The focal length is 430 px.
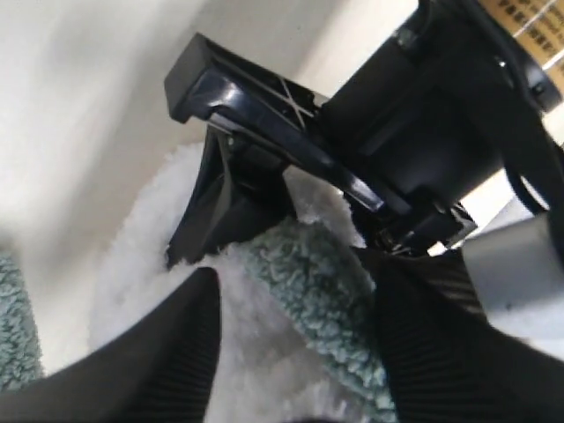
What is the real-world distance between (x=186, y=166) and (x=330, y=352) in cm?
12.3

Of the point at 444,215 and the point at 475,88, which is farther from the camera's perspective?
the point at 444,215

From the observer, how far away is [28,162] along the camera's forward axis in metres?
0.19

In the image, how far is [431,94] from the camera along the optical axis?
138 mm

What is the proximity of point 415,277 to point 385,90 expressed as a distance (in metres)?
0.07

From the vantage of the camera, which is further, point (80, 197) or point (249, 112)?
point (80, 197)

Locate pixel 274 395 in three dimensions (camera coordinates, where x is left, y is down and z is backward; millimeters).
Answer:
(2, 59, -129)

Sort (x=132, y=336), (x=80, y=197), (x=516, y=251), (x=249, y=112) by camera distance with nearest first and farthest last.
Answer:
(x=132, y=336) → (x=516, y=251) → (x=249, y=112) → (x=80, y=197)

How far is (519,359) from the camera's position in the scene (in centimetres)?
6.8

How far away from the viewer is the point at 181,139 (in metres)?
0.22

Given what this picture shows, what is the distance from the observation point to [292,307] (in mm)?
132

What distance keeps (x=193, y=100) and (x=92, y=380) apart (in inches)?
3.35

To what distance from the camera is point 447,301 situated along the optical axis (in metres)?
0.09

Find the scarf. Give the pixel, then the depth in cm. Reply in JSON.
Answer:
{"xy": [317, 282], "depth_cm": 13.2}

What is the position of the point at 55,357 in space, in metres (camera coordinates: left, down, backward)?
(0.135, 0.098, -0.263)

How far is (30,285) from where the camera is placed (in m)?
0.22

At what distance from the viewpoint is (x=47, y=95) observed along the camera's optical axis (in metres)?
0.17

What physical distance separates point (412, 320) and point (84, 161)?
0.17 m
